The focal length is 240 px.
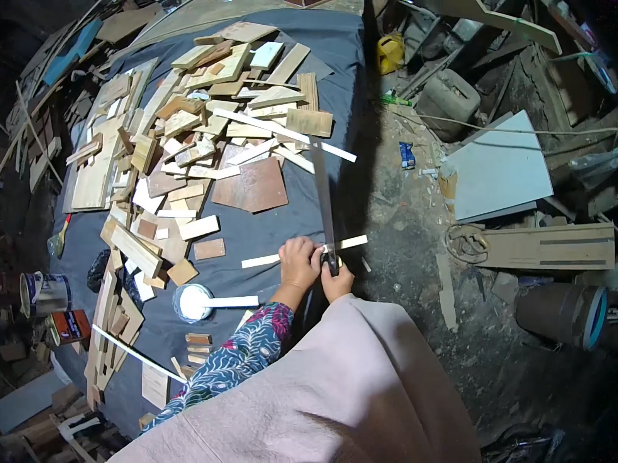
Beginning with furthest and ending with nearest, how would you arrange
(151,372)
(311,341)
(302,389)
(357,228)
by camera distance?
1. (357,228)
2. (151,372)
3. (311,341)
4. (302,389)

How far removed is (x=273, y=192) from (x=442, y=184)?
1078 millimetres

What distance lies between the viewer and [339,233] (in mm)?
1221

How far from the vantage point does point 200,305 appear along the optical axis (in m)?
0.47

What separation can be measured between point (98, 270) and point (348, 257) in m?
1.13

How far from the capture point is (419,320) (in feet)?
3.91

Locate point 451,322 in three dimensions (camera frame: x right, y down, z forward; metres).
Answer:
(0.867, 0.537, 1.161)

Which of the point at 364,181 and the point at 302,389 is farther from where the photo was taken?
the point at 364,181

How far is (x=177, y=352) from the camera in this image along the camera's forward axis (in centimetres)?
51.2

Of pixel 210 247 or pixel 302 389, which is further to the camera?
pixel 210 247

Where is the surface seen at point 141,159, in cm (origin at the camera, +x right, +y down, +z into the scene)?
(-43.5, -19.3, 48.6)

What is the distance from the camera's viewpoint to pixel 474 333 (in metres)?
1.12

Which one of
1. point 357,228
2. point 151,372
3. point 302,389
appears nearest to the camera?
point 302,389

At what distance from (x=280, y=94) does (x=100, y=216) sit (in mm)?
732

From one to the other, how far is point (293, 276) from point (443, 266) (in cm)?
107.7

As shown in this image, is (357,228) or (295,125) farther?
(357,228)

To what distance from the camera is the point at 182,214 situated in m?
0.53

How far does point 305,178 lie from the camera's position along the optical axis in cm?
52.6

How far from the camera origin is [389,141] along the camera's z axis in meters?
1.29

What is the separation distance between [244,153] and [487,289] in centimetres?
151.3

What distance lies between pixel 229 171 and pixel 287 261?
24.9cm

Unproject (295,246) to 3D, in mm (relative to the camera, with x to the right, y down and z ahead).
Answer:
(-28, 30, 482)

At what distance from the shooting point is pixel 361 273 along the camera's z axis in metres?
1.23
